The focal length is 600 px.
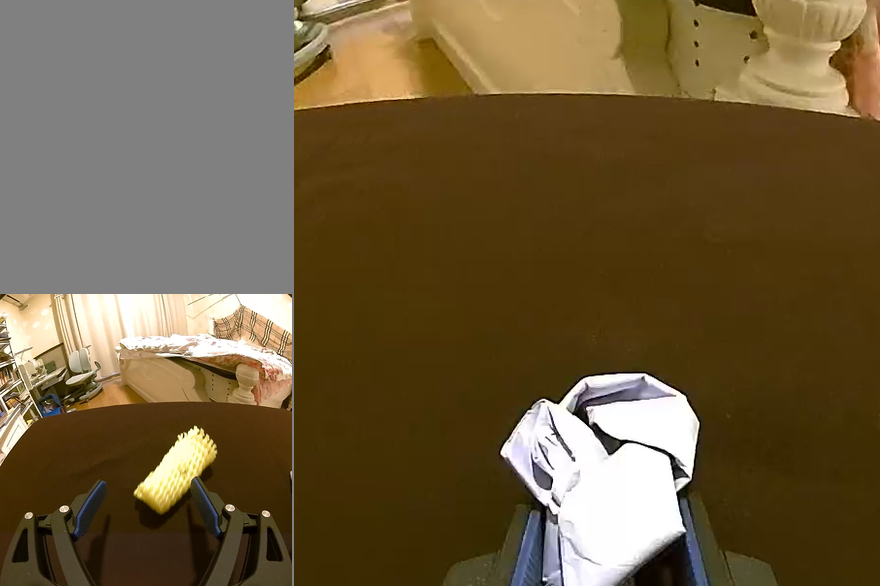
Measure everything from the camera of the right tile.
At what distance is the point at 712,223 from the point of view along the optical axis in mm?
192

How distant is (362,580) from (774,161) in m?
0.20

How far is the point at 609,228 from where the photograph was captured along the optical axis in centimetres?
19.2

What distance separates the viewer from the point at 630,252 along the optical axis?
18.3 cm

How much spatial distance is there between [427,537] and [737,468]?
0.236 feet

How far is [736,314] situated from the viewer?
0.535 ft

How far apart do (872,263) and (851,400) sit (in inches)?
2.24

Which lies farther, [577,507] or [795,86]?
[795,86]

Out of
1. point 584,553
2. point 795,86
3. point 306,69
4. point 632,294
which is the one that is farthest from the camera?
point 306,69

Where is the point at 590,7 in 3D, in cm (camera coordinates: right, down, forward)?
(0.1, -36.9, 71.1)

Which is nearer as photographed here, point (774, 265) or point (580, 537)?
point (580, 537)

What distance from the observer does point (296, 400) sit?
0.15m

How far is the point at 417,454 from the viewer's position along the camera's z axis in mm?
137

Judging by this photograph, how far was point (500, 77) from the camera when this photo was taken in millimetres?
1275

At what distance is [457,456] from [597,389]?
3.9 cm

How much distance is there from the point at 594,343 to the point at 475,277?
4.6cm

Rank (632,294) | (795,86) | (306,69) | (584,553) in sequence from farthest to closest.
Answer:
(306,69)
(795,86)
(632,294)
(584,553)

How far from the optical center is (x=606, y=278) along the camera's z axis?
0.18m

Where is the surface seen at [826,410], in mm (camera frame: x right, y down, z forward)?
(59, 28, 138)

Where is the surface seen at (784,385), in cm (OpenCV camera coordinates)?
(5.0, 2.3, 14.4)

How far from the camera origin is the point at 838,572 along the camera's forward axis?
10.8 centimetres

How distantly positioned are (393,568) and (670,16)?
2.223 feet

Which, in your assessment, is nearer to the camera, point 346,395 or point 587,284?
point 346,395
